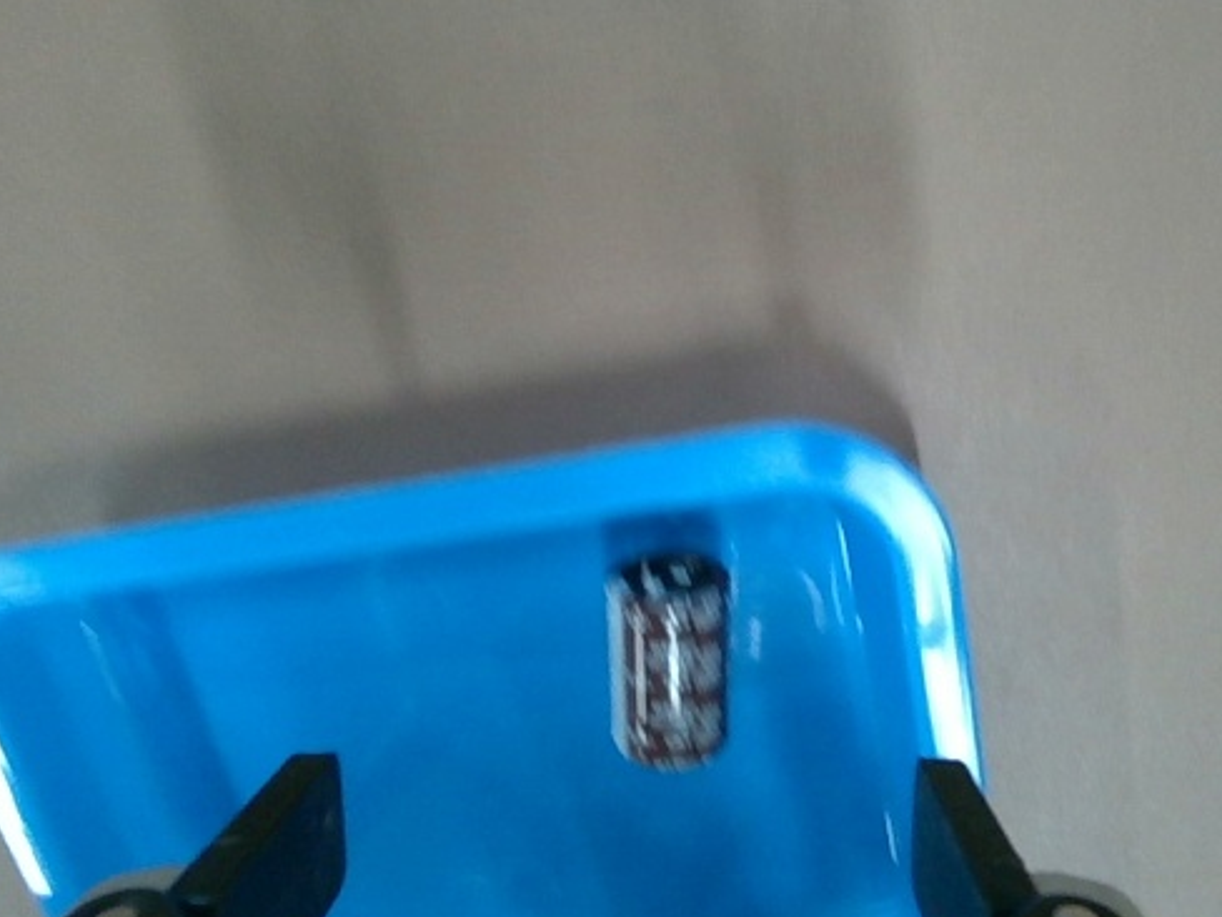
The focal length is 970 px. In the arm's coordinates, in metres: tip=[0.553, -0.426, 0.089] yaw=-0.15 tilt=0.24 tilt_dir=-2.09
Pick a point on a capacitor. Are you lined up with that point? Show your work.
Capacitor: pixel (669, 655)
Going straight down, the gripper lands at: (668, 622)
Error right in the image ≈ 0.000 m
Error up in the image ≈ -0.009 m
Image right, in the arm's axes = (cos(yaw), sin(yaw)) = (cos(-0.15), sin(-0.15)) = (0.989, -0.149)
Image up, in the arm's axes = (-sin(yaw), cos(yaw)) = (0.149, 0.989)
Move = error right × image right + error up × image up = 0.000 × (0.989, -0.149) + (-0.009) × (0.149, 0.989) = (-0.001, -0.009) m
Target = tip + move = (0.553, -0.426) + (-0.001, -0.009) = (0.552, -0.435) m
Distance to move = √((-0.001)² + (-0.009)²) = 0.009 m
Lined up (within 0.02 m)? 0.009 < 0.02, so yes
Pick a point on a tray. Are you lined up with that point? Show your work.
Tray: pixel (256, 660)
Going straight down, the gripper lands at: (668, 622)
Error right in the image ≈ -0.121 m
Error up in the image ≈ -0.030 m
Image right, in the arm's axes = (cos(yaw), sin(yaw)) = (cos(-0.15), sin(-0.15)) = (0.989, -0.149)
Image up, in the arm's axes = (-sin(yaw), cos(yaw)) = (0.149, 0.989)
Move = error right × image right + error up × image up = -0.121 × (0.989, -0.149) + (-0.030) × (0.149, 0.989) = (-0.124, -0.012) m
Target = tip + move = (0.553, -0.426) + (-0.124, -0.012) = (0.429, -0.438) m
Distance to move = √((-0.124)² + (-0.012)²) = 0.125 m
Lined up (within 0.02 m)? 0.125 ≥ 0.02, so no
